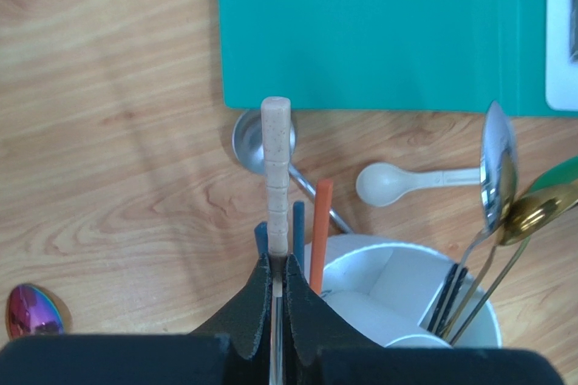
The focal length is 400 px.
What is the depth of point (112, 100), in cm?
27.6
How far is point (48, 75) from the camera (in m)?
0.267
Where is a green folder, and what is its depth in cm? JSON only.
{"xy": [379, 48], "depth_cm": 30.7}
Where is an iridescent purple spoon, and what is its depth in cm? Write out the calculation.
Location: (33, 310)
Opposite edges: (6, 313), (56, 306)
Span in pixels = √((56 - 6)² + (313 - 306)²) = 50 px
True span ≈ 3.3 cm
Distance = focal length × true span / span in pixels = 400 × 3.3 / 50 = 26.4 cm
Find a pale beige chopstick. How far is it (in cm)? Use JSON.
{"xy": [276, 166], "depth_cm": 11.5}
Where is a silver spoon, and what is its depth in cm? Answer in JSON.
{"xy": [496, 166], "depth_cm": 16.7}
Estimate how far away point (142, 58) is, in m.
0.279
